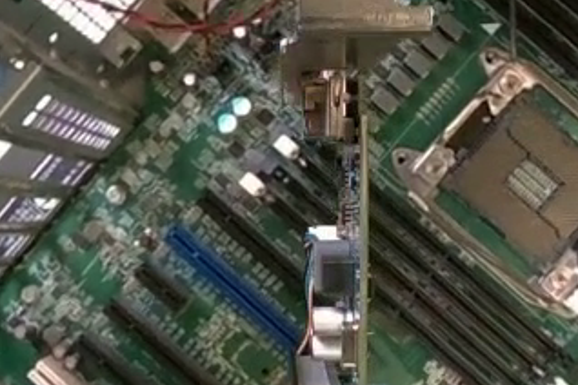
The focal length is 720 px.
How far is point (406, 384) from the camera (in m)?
0.304
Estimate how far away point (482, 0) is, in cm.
29.9
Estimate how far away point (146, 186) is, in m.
0.312
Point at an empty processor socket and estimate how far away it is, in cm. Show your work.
Position in the image: (537, 182)
Opposite edges: (490, 223), (564, 133)
Size in pixels = sqrt((564 - 490)^2 + (223 - 133)^2) = 117 px
Actual size ≈ 4.8 cm
Depth = focal length * actual size / size in pixels = 720 * 4.8 / 117 = 29.5 cm
